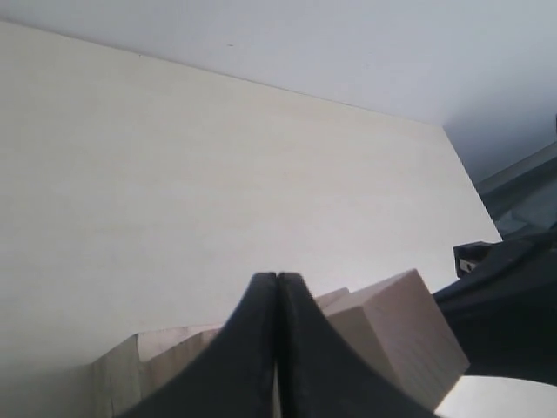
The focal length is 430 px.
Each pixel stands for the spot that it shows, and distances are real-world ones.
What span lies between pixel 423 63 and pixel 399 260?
0.303m

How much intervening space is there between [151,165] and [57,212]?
96 mm

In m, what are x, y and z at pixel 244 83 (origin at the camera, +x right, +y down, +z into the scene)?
(-0.042, -0.137, 0.550)

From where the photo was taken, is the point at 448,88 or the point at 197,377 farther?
the point at 448,88

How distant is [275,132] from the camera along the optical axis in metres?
0.540

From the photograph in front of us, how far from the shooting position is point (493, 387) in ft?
1.810

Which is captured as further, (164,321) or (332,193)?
(332,193)

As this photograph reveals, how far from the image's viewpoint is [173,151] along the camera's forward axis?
1.399ft

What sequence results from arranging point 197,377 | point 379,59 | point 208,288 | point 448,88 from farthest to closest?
1. point 448,88
2. point 379,59
3. point 208,288
4. point 197,377

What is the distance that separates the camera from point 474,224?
0.748 meters

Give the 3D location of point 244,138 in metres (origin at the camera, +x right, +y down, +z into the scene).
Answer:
(-0.037, -0.059, 0.500)

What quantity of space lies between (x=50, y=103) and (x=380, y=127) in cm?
50.4

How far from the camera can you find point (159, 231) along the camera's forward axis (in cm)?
37.4

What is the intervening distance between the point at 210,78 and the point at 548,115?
85.6 centimetres

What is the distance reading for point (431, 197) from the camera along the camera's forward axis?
27.64 inches

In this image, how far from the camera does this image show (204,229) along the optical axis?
40.4 cm

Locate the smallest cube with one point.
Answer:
[399,340]

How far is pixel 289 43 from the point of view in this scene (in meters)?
0.523
